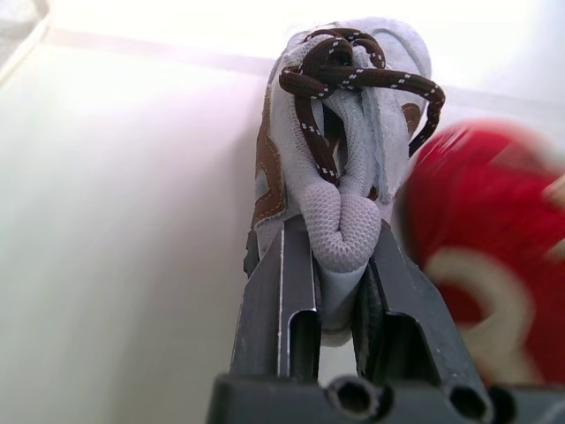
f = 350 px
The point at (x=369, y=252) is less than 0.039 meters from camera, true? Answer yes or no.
no

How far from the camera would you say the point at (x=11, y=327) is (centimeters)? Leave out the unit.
13.1

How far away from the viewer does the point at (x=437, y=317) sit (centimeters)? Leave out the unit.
6.1

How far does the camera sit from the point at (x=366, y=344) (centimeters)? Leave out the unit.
6.7

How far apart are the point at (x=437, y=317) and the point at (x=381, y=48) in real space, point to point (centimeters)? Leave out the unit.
8.6

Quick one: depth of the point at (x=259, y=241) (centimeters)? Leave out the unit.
9.9

